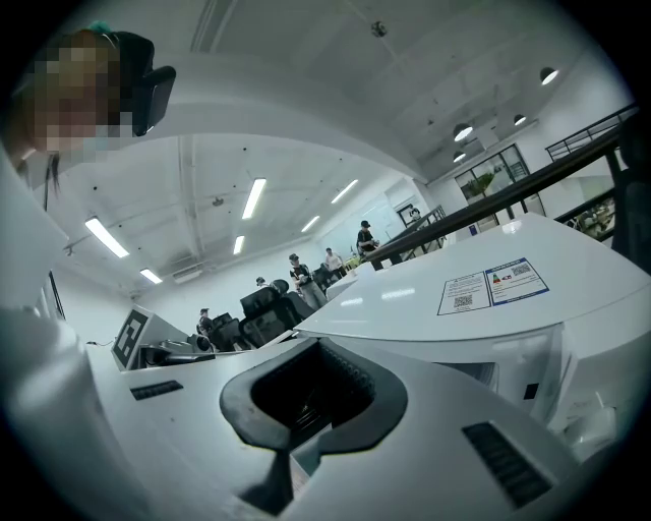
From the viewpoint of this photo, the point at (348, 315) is 22.2 cm away.
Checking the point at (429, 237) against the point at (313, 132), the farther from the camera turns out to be the point at (313, 132).
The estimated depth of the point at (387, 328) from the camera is 14.4 cm.
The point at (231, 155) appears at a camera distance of 220.6 cm.
